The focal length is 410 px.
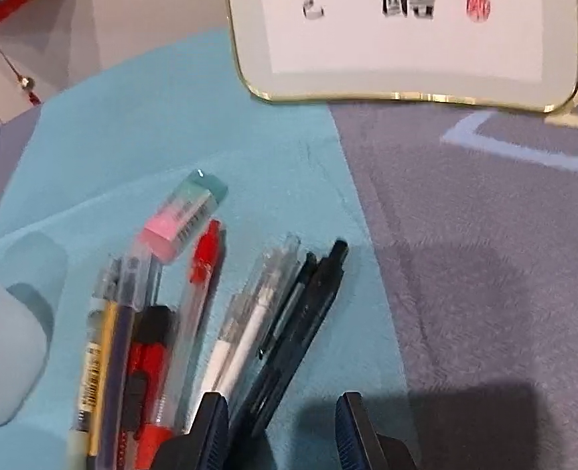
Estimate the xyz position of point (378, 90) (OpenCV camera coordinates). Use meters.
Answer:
(0.048, -0.079, 0.211)

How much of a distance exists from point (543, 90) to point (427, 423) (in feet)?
0.578

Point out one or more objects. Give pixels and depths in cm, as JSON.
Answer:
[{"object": "black pens", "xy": [297, 322], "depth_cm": 14.5}]

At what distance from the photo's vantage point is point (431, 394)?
124mm

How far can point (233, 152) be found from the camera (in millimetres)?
218

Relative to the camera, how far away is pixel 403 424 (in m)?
0.121

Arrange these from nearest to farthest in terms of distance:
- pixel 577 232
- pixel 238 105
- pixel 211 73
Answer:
1. pixel 577 232
2. pixel 238 105
3. pixel 211 73

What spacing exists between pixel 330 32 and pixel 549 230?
5.74 inches

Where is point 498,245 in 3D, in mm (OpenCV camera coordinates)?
(84, 2, 151)

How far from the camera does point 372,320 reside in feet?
0.476

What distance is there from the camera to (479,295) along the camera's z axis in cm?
14.1

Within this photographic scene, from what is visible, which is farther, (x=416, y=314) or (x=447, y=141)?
(x=447, y=141)

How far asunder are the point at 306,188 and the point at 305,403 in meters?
0.098

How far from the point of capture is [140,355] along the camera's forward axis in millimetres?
151

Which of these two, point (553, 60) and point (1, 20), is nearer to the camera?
point (553, 60)

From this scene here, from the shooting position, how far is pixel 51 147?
0.287 metres

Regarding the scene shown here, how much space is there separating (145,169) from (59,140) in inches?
4.84

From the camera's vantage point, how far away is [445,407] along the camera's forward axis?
120 mm
